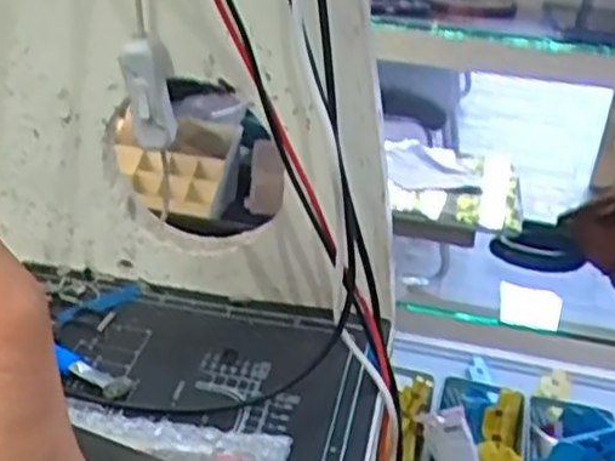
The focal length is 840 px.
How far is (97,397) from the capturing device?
0.394 meters

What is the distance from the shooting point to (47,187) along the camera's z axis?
18.00 inches

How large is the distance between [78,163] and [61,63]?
0.056m

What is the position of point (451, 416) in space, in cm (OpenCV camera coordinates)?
(15.8, 20.5, 92.6)

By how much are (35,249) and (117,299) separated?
0.065 meters

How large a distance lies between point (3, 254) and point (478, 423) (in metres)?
0.884

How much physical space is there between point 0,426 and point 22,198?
31.0 centimetres

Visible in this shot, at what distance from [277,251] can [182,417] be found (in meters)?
0.108

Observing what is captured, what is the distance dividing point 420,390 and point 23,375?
0.853 meters

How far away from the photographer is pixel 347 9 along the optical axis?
37.4 centimetres

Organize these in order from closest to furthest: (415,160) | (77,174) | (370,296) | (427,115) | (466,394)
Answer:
(370,296) < (77,174) < (415,160) < (466,394) < (427,115)

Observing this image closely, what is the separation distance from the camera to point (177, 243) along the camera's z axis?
470 mm

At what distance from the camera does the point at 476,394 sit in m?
1.033

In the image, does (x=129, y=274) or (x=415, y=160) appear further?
(x=415, y=160)

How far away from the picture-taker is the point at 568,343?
28.89 inches

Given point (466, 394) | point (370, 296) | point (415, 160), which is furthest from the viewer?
point (466, 394)

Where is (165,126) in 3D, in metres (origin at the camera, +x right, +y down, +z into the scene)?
(-0.070, -0.051, 0.409)

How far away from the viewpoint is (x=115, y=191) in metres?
0.452

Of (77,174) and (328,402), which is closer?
(328,402)

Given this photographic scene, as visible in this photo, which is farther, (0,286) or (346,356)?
(346,356)

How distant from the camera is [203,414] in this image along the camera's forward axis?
1.286 feet

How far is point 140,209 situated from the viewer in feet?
1.520

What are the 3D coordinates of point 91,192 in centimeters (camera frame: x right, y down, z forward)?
(-11.9, -2.1, 45.4)
